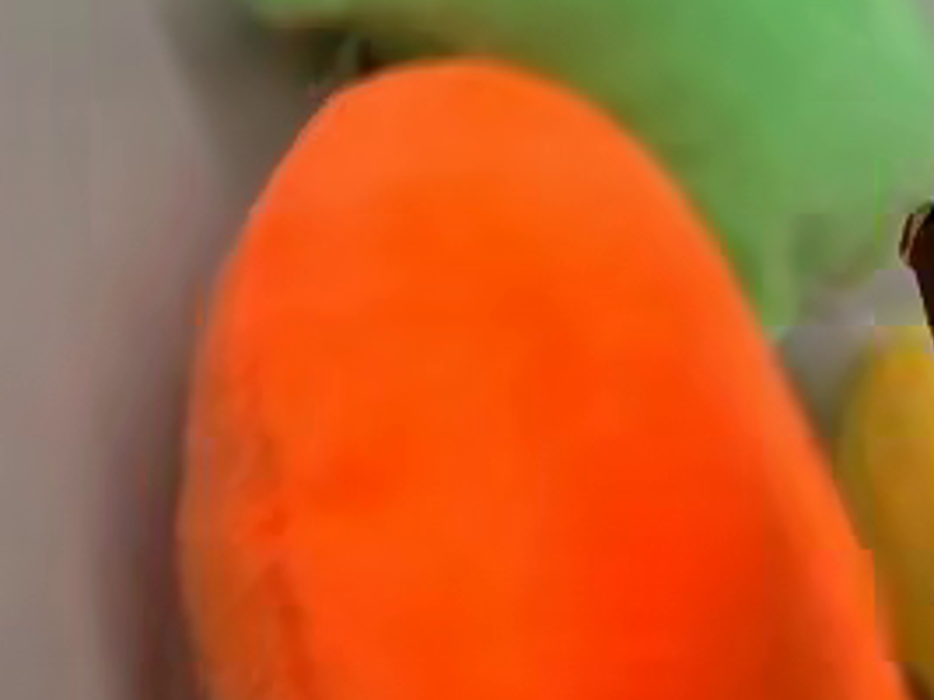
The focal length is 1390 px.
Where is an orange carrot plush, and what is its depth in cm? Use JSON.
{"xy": [561, 691], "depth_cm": 11.3}
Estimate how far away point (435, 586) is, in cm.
11.6
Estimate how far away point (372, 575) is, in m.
0.116
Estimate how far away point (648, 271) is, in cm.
13.8
